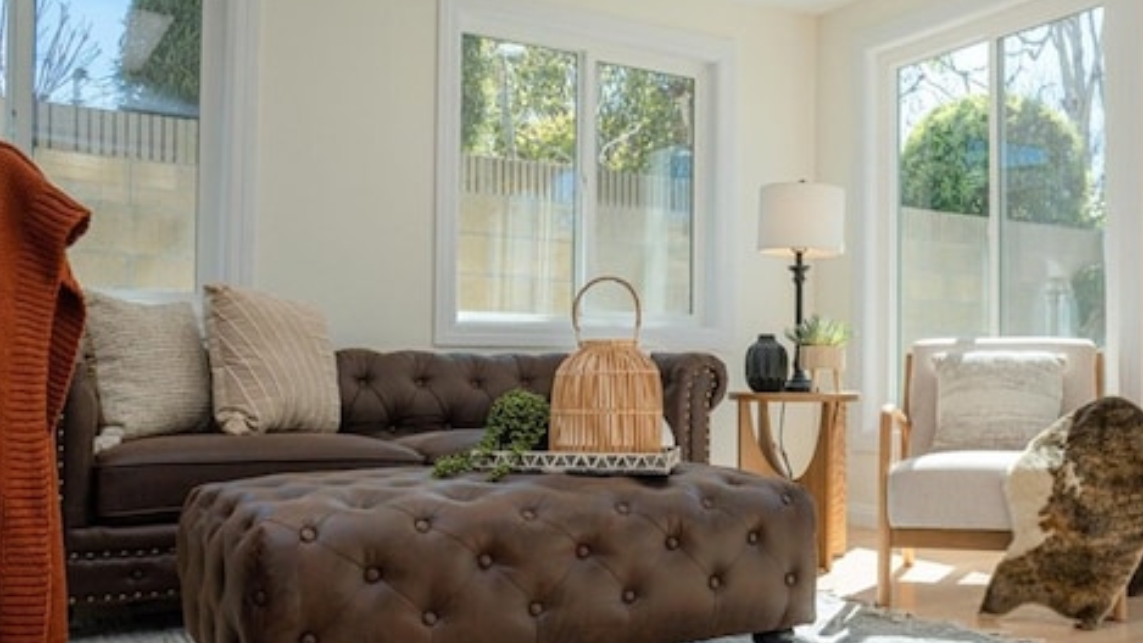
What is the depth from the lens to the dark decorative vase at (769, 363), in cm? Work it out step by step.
Edges: (766, 333), (766, 392)
Physical size across the line of sight: about 23.1 cm
Apparent size = 392 - 333 = 59 px
Focal length: about 1100 px
Depth = focal length * physical size / apparent size = 1100 * 23.1 / 59 = 430.7 cm
